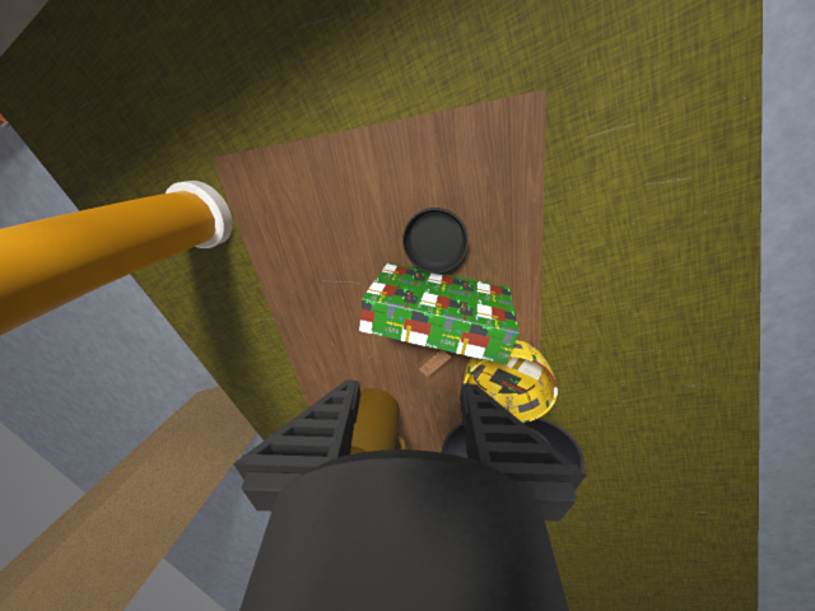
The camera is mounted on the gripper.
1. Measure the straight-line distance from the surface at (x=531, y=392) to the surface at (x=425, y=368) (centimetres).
15.9
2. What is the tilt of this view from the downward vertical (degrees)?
30
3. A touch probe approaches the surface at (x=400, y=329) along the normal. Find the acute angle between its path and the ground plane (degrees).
90
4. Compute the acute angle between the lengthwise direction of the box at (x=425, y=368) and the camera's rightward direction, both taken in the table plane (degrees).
51
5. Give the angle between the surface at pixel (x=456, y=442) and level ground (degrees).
23
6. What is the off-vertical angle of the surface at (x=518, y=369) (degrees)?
90
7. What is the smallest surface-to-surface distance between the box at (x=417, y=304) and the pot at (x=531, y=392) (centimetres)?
2.8
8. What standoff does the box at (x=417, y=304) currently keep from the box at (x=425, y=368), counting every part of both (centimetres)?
6.7
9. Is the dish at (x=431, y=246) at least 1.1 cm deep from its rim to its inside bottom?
yes
